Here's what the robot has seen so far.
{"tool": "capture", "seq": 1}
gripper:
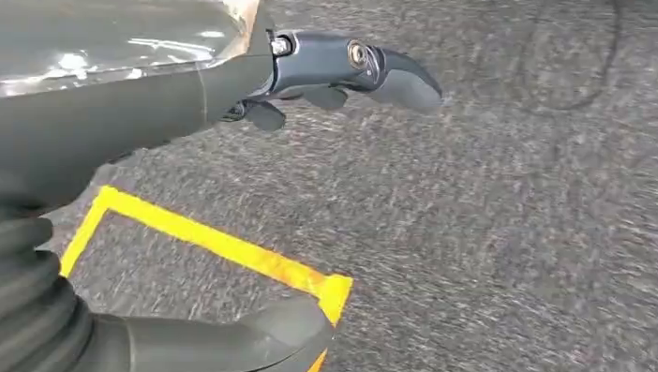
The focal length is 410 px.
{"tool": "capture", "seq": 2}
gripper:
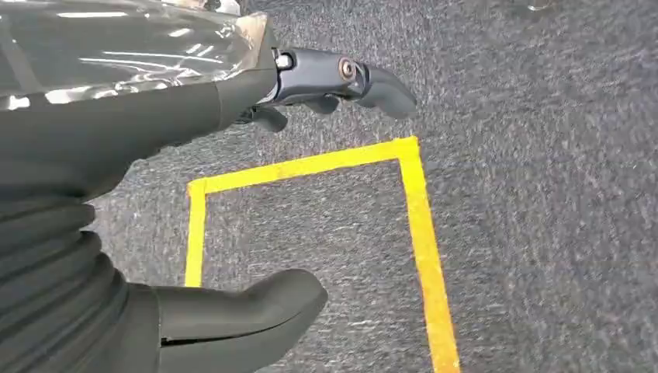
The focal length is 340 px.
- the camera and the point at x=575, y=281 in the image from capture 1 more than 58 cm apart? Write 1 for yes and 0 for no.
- 0
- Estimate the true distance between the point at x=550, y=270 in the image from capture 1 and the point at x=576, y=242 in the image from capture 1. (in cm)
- 2.6 cm
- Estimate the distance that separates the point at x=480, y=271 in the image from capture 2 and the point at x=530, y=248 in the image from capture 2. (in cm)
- 4.1 cm
